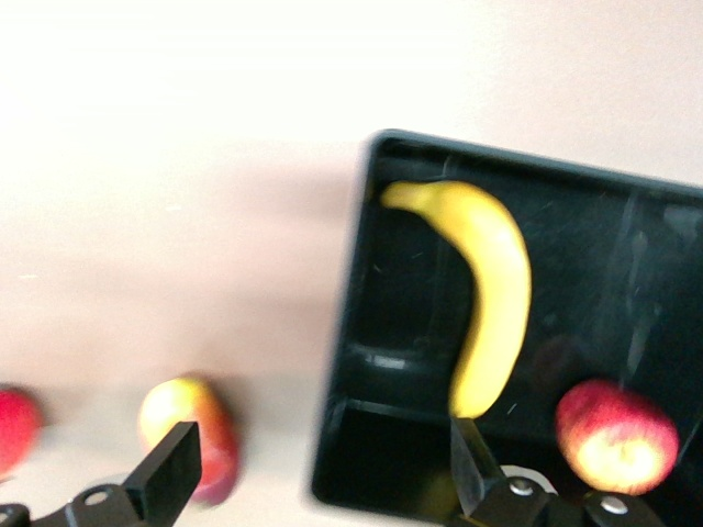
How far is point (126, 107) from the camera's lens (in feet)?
0.97

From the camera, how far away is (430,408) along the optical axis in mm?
366

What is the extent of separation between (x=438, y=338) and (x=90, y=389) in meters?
0.32

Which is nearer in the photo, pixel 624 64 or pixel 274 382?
pixel 624 64

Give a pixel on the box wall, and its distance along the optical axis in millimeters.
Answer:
(355, 329), 344 millimeters

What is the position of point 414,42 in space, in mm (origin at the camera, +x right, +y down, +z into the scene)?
(38, -144, 269)

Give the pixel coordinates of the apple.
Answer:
(616,435)

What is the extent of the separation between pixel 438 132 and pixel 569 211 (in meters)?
0.11

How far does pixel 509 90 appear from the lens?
0.28 metres

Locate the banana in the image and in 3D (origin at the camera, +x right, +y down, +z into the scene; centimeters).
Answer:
(497, 295), at (9.2, 1.8, 27.5)

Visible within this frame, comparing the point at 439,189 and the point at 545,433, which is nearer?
the point at 439,189

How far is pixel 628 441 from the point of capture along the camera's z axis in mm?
295

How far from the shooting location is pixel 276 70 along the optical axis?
28.1cm

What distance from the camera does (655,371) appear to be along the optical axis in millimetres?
338

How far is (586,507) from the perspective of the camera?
3.90 inches

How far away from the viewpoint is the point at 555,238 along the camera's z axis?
30.7cm

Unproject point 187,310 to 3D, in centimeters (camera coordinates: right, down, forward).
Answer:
(-13.8, 3.5, 35.0)

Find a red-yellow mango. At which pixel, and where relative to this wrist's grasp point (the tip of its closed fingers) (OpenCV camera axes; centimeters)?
(220, 452), offset (-10.3, 9.3, 19.0)

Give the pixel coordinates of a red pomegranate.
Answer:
(12, 430)

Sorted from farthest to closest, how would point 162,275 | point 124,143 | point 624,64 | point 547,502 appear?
point 162,275 → point 124,143 → point 624,64 → point 547,502

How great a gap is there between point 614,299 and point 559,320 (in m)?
0.04

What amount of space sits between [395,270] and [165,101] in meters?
0.20
